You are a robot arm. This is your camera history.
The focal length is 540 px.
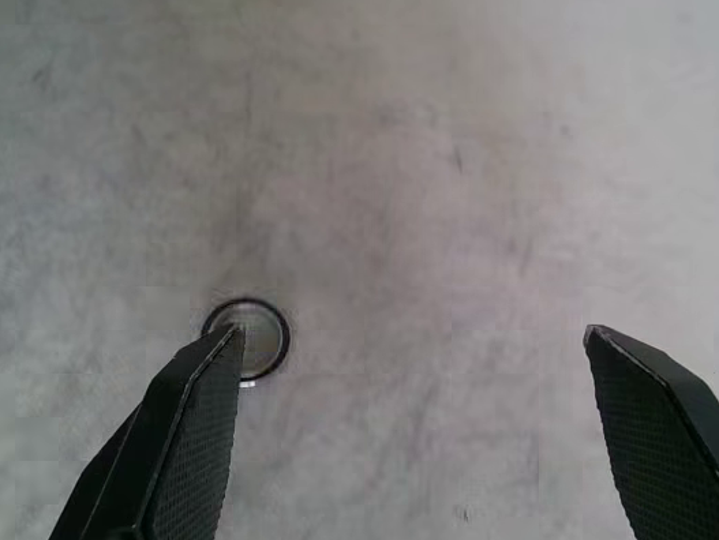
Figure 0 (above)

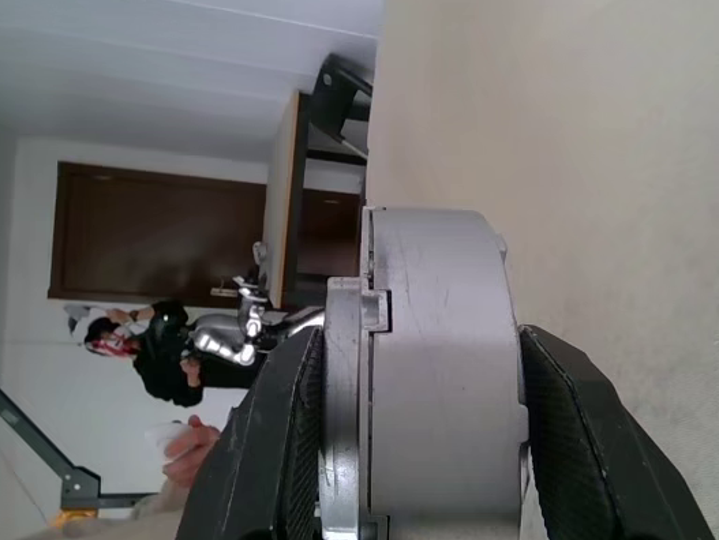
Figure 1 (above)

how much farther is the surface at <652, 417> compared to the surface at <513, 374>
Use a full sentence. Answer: The depth gap between the surface at <513, 374> and the farther surface at <652, 417> is 12.7 cm.
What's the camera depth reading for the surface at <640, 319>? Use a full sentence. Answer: The surface at <640, 319> lies at roughly 22.2 cm from the camera.
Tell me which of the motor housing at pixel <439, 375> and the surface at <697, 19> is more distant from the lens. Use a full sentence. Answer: Of the motor housing at pixel <439, 375> and the surface at <697, 19>, the camera is farther from the surface at <697, 19>.
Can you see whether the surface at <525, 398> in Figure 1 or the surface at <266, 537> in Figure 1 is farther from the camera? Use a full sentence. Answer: Between the surface at <525, 398> in Figure 1 and the surface at <266, 537> in Figure 1, the more distant from the lens is the surface at <525, 398> in Figure 1.
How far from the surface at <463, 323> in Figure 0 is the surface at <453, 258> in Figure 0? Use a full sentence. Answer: As the crow flies, the surface at <453, 258> in Figure 0 to the surface at <463, 323> in Figure 0 is 1.7 cm.
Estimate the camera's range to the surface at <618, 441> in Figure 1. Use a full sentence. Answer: The surface at <618, 441> in Figure 1 has a depth from the camera of 7.1 cm.
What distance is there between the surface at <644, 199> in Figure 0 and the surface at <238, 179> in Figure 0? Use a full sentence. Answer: The vector from the surface at <644, 199> in Figure 0 to the surface at <238, 179> in Figure 0 has a length of 11.3 cm.
